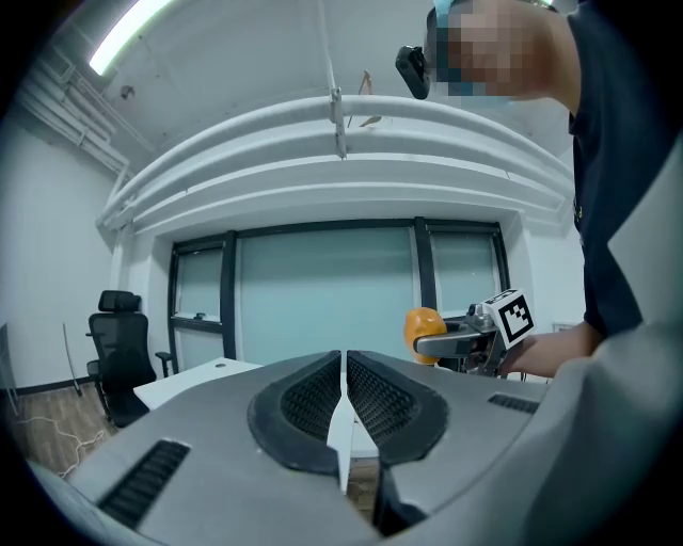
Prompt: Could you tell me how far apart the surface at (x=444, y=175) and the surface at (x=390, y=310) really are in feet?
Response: Approximately 3.8 feet

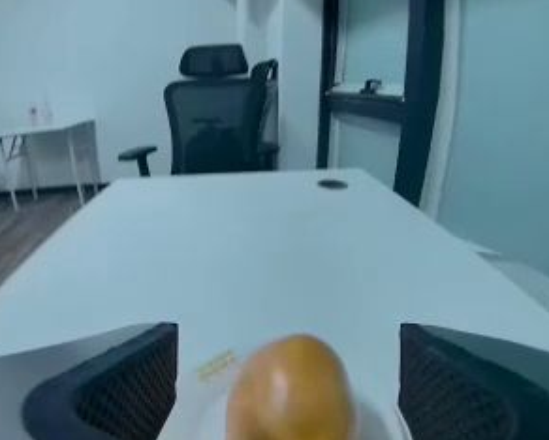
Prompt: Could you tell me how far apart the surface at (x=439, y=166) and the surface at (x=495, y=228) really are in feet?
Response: Approximately 1.0 feet

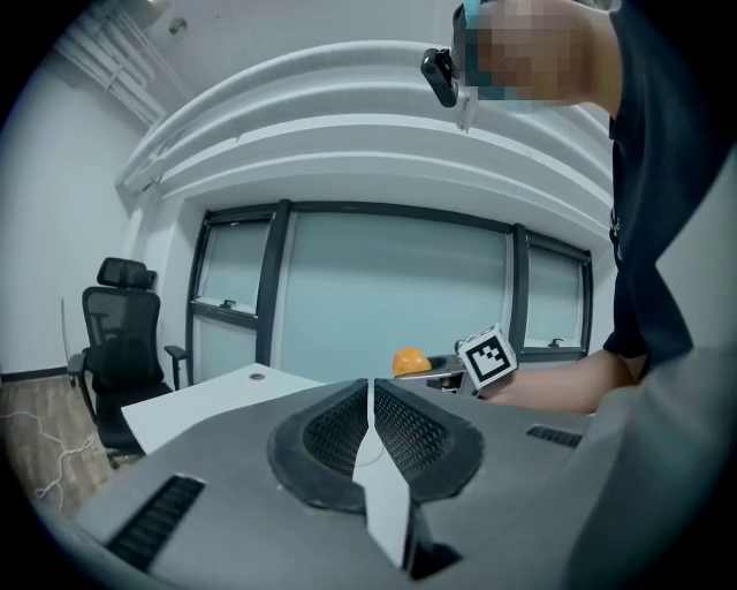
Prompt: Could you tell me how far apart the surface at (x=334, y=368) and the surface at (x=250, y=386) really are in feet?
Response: Approximately 2.1 feet

